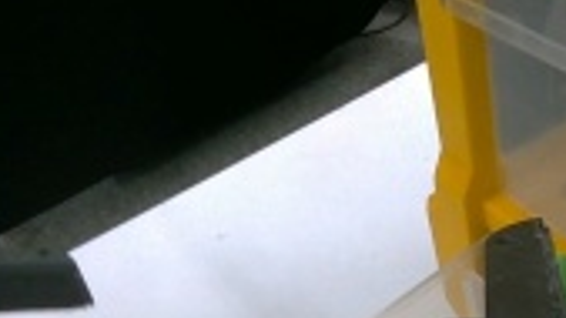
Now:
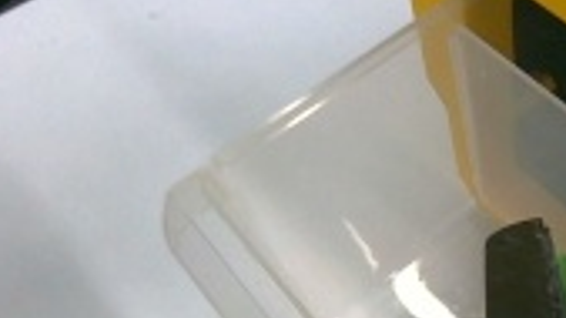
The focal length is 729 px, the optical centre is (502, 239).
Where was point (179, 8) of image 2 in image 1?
[241, 230]
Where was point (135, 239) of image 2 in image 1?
out of view
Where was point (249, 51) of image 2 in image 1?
[299, 266]
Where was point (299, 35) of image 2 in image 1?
[340, 251]
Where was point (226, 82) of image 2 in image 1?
[279, 292]
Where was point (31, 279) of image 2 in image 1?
out of view
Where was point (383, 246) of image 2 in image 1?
out of view
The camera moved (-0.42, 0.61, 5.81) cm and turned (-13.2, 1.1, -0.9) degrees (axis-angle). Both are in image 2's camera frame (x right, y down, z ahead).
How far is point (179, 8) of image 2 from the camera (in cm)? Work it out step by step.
Same point in image 1: (241, 230)
Lens distortion: small
With the camera's turn undone = (241, 230) rotated by (13.2, -1.1, 0.9) degrees = (218, 53)
Shift in y = 53 - 8 = 45 px
Pixels from centre = 53 - 239 = -186 px
Depth = (focal length × move down - pixels from centre × move ahead) / shift = (729 × 0.61 - (-186) × 5.81) / 45 = (444.69 - (-1080.66)) / 45 = 1525.35 / 45 = 33.9 cm
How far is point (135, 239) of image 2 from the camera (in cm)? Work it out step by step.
Same point in image 1: out of view, so can't triangulate
Estimated depth ≈ 26.5 cm
